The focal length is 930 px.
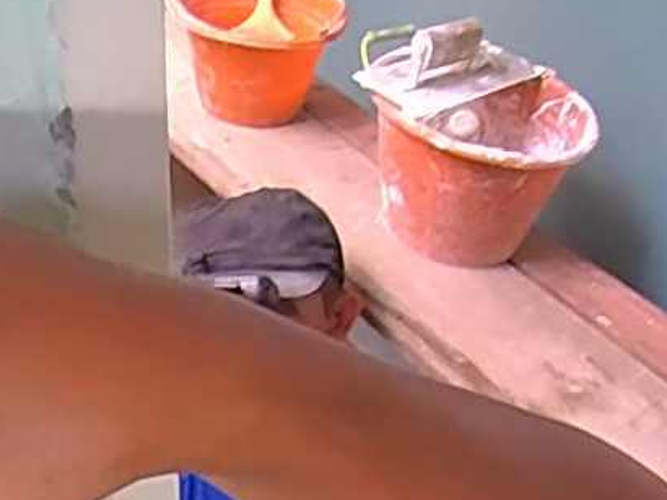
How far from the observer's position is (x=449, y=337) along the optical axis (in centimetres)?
107.4

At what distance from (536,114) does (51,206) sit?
101.7 cm

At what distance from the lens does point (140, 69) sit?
27.7 cm

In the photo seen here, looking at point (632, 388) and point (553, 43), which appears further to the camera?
point (553, 43)

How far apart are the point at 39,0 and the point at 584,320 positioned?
97.0 cm

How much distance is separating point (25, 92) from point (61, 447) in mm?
108

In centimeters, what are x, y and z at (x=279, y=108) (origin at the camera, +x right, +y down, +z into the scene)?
(-7.9, -20.7, 135.9)

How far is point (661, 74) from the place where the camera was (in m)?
1.393

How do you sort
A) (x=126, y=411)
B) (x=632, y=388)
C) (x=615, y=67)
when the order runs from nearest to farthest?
(x=126, y=411)
(x=632, y=388)
(x=615, y=67)

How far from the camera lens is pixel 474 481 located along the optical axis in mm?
272

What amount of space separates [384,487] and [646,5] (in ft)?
4.329

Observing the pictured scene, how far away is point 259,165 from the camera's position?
130.6 centimetres

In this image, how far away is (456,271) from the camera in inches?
44.31

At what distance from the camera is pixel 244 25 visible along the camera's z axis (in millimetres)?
1428

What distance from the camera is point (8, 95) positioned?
0.258 metres

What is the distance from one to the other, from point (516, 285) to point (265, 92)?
1.448ft

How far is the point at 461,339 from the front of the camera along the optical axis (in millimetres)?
1074

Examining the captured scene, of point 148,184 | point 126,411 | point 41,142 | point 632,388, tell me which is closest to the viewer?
point 126,411

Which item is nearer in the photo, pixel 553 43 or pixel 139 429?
pixel 139 429

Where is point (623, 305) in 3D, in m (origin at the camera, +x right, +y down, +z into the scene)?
(0.364, 0.069, 1.144)

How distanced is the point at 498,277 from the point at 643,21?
538mm

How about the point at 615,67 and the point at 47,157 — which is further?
the point at 615,67

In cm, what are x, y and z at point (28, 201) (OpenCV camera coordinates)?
(-9.1, -1.5, 28.3)
